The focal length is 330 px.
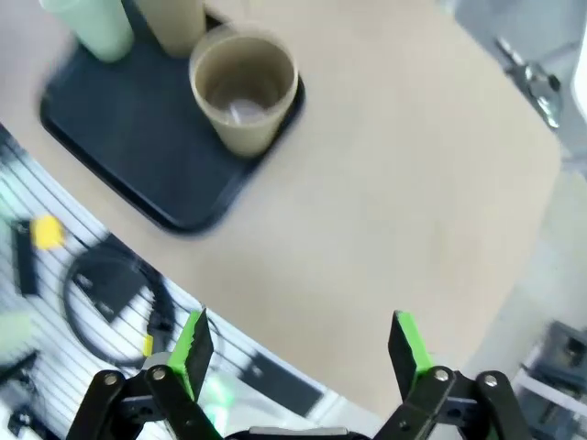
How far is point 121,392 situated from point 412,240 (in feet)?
1.363

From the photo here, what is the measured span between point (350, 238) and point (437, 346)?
21.6 cm

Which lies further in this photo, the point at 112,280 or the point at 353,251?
the point at 112,280

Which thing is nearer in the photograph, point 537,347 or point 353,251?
point 353,251

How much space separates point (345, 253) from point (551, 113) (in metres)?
1.412

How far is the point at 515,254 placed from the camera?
0.469m

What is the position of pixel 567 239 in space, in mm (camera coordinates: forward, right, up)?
(1537, 1646, -52)

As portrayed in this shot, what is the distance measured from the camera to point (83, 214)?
513 mm

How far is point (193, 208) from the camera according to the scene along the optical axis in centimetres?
39.7

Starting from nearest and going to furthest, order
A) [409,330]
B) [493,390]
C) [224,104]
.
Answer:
[493,390]
[409,330]
[224,104]

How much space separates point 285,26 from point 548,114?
1.382 m

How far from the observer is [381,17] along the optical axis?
42.6 centimetres

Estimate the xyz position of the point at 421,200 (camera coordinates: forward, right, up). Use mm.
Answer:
(441, 175, 43)

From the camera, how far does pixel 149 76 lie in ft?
1.247

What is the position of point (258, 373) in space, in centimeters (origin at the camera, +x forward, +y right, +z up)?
(54.7, -6.5, -25.0)

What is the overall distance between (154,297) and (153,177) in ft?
0.742

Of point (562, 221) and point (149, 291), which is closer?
point (149, 291)

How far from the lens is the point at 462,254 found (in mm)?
452

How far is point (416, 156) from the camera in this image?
1.440 feet

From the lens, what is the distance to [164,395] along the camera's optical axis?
0.280ft

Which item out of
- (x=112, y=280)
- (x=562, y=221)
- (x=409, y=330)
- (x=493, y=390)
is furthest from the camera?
(x=562, y=221)

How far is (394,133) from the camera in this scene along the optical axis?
43.3 cm

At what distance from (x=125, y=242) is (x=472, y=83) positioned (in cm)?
57.2
